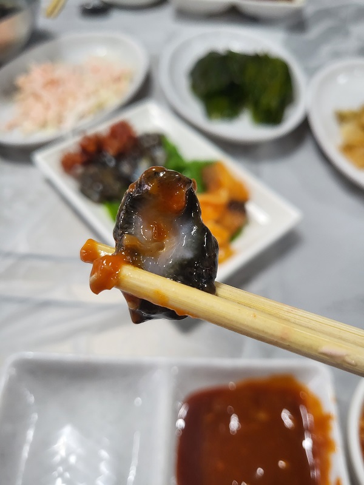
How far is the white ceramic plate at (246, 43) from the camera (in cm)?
32.3
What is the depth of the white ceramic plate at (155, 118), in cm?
25.0
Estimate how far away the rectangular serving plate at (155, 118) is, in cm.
25.0
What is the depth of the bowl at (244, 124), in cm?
32.3
